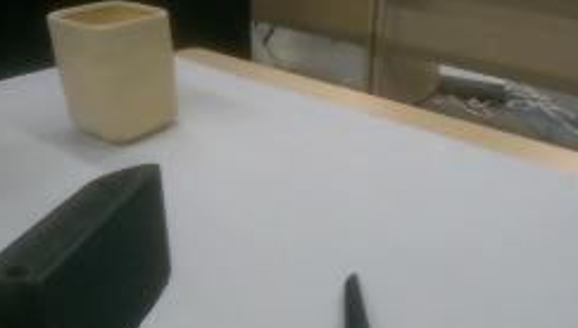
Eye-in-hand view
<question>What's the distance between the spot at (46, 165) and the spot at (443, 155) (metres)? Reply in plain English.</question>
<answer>0.34 metres or so.</answer>
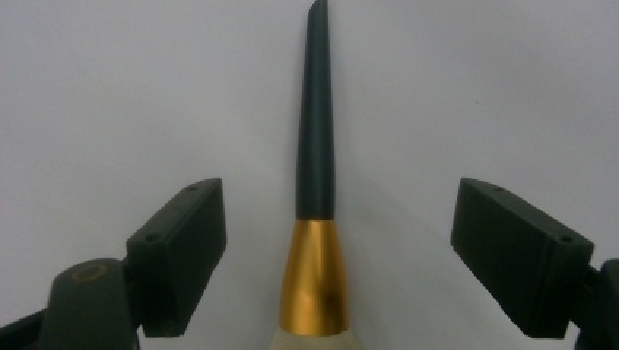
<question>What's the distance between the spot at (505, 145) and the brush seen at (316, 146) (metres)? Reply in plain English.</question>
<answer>0.09 metres or so.</answer>
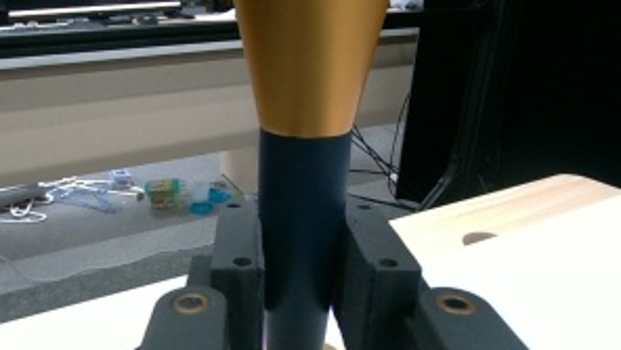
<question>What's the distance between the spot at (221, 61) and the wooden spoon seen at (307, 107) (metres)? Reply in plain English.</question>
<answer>1.45 metres or so.</answer>
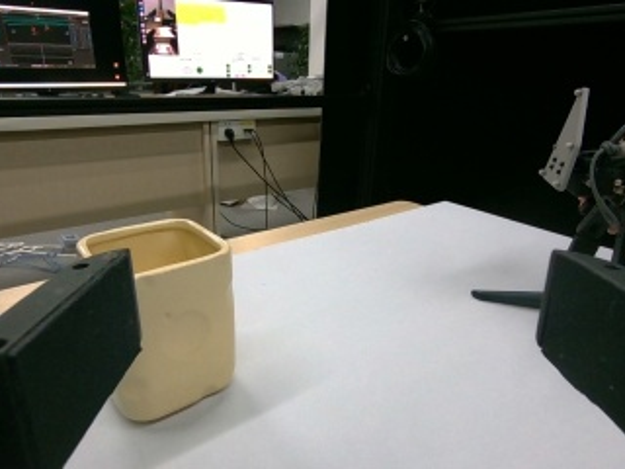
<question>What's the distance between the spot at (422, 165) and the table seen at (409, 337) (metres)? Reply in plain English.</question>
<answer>1.17 metres or so.</answer>
